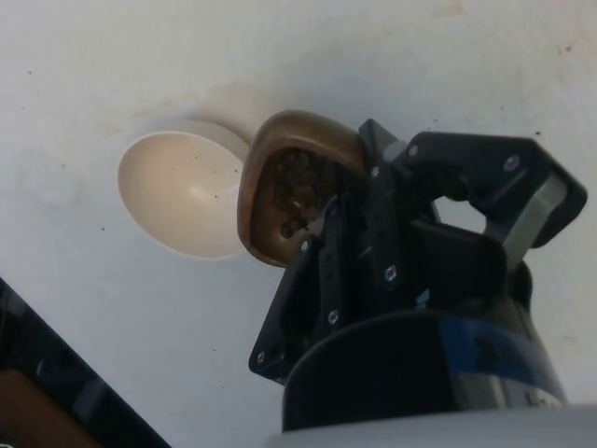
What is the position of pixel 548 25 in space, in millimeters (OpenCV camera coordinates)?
(151, -127, 349)

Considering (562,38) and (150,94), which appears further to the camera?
(150,94)

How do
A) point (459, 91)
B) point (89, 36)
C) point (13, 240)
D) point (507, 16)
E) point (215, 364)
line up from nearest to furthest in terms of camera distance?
1. point (507, 16)
2. point (459, 91)
3. point (89, 36)
4. point (13, 240)
5. point (215, 364)

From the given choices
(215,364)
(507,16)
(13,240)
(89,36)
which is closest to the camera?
(507,16)

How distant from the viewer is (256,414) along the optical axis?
0.699 meters

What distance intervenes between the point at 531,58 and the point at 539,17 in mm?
26

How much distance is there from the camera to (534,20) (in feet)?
1.144

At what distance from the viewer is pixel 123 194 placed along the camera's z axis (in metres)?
0.440

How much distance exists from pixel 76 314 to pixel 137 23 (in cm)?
36.7

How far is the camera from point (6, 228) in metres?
0.580

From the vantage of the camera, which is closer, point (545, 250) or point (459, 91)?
point (459, 91)

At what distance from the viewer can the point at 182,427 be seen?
0.759 metres

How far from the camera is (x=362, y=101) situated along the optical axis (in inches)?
15.99

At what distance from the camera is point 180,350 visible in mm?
649

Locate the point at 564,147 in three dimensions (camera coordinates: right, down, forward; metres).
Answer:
(0.183, -0.060, 0.395)

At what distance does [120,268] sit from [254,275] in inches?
5.64

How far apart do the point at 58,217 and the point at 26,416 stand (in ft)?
1.704

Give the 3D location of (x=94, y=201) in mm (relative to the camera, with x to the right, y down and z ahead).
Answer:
(-190, -31, 528)

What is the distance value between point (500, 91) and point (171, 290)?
369mm

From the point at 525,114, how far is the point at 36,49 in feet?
1.190

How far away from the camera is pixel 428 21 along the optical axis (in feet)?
1.188

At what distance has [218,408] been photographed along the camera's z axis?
709mm
